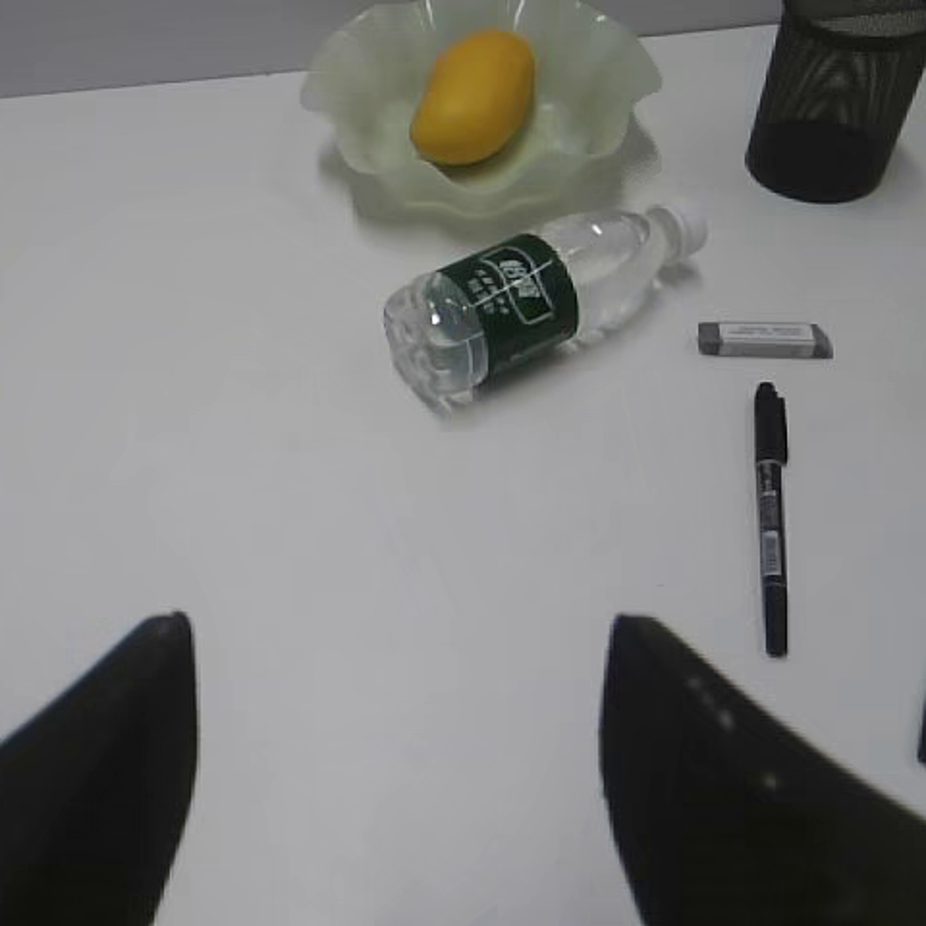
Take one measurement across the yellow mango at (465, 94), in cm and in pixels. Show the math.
Physical size ≈ 6.2 cm
Edges: (430, 81), (526, 117)
Size in pixels = √((526 - 430)² + (117 - 81)²) = 103 px
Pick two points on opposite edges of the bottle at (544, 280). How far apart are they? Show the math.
Physical size ≈ 5.5 cm
Edges: (525, 234), (569, 339)
Size in pixels = √((569 - 525)² + (339 - 234)²) = 114 px
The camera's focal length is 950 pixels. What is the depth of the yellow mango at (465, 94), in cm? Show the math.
Distance = focal length · physical size / size in pixels = 950 · 6.2 / 103 = 57.2 cm
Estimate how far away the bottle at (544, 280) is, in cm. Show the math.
Distance = focal length · physical size / size in pixels = 950 · 5.5 / 114 = 45.8 cm
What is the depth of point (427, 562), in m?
0.41
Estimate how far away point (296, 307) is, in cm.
52.0
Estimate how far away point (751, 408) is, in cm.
45.1
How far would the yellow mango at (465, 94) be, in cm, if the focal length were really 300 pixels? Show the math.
Distance = focal length · physical size / size in pixels = 300 · 6.2 / 103 = 18.1 cm
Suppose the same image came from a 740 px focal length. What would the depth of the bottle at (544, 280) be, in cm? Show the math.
Distance = focal length · physical size / size in pixels = 740 · 5.5 / 114 = 35.7 cm
